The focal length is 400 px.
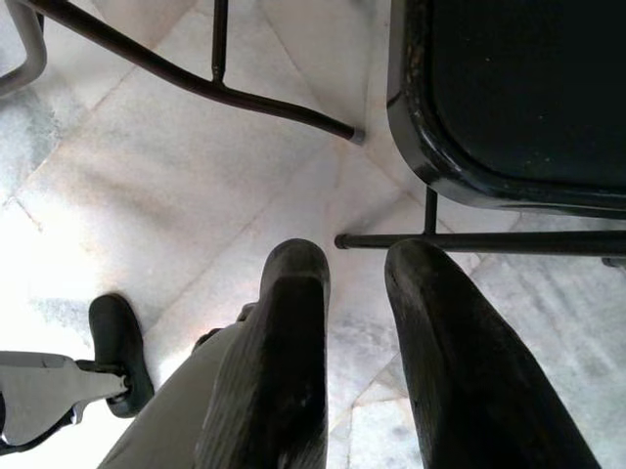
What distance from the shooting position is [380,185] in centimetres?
64.4

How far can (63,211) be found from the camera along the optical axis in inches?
25.54

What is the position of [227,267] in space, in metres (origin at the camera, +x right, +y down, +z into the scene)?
(-0.143, 0.058, 0.641)

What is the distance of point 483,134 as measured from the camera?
22.9 cm

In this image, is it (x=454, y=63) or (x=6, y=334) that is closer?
(x=454, y=63)

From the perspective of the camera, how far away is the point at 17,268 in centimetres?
64.8

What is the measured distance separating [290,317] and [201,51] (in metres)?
0.69

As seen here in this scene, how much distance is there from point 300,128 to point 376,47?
0.604ft

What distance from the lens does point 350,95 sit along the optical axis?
0.65 metres

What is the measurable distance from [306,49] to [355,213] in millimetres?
284

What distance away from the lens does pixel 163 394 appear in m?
0.16

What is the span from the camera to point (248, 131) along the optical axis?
2.120ft

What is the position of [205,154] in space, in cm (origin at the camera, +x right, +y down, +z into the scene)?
(-18.0, -12.6, 64.5)

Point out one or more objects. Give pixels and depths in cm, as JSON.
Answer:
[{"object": "black chair", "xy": [529, 88], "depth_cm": 22.8}]

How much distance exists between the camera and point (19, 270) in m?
0.65

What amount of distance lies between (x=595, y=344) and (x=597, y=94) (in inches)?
22.98

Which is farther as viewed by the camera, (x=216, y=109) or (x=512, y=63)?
(x=216, y=109)
